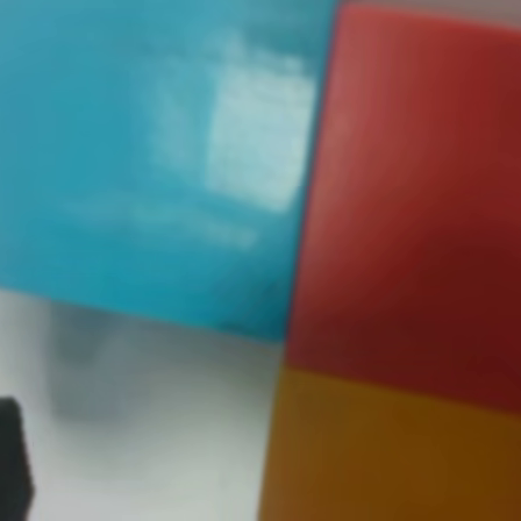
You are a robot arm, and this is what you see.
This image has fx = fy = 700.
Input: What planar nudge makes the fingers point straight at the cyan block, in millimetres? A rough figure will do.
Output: 23 mm left, 56 mm up
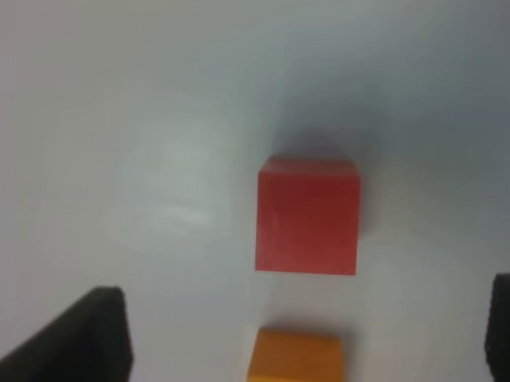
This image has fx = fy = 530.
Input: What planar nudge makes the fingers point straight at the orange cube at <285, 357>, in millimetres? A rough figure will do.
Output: 3 mm left, 90 mm down
